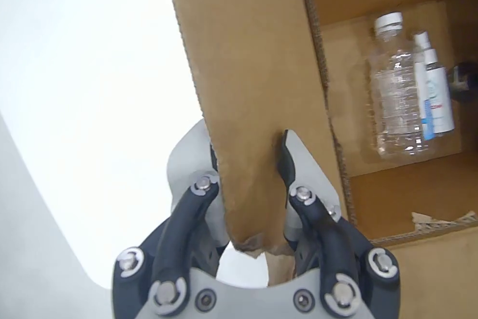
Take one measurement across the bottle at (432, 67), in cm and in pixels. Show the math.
True size: about 13.5 cm
Opposite edges: (425, 31), (446, 133)
Size in the image = sqrt((446 - 425)^2 + (133 - 31)^2) = 104 px
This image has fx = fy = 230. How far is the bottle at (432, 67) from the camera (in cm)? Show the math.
Distance = focal length * true size / size in the image = 230 * 13.5 / 104 = 29.9 cm
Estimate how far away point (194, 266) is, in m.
0.070
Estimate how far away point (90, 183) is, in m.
0.363
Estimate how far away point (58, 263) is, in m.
1.060
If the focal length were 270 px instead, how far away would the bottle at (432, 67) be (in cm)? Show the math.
Distance = focal length * true size / size in the image = 270 * 13.5 / 104 = 35.0 cm
